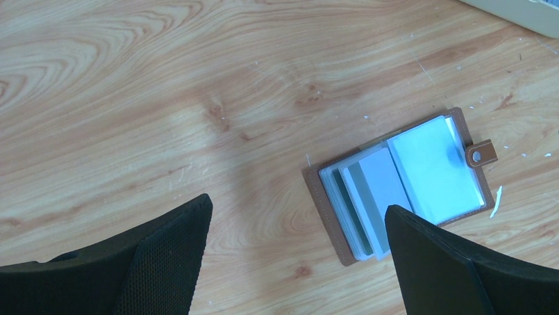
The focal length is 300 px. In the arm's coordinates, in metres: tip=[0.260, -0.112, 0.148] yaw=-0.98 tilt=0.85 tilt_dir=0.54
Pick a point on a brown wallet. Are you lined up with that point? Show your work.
Brown wallet: at (481, 154)
Going straight down, the gripper lands at: (290, 185)
Offset right in the picture ≈ 0.170 m
Offset up in the picture ≈ 0.033 m
Picture right, in the arm's axes = (cos(yaw), sin(yaw)) = (cos(-0.98), sin(-0.98)) = (0.557, -0.830)
Picture up, in the arm's axes = (-sin(yaw), cos(yaw)) = (0.830, 0.557)
Move = offset right * picture right + offset up * picture up = 0.170 * (0.557, -0.830) + 0.033 * (0.830, 0.557) = (0.122, -0.123) m
Goal = tip + move = (0.260, -0.112) + (0.122, -0.123) = (0.382, -0.235) m
Length of the move = sqrt(0.122^2 + (-0.123)^2) = 0.173 m
Lined up (within 0.02 m)? 0.173 >= 0.02, so no
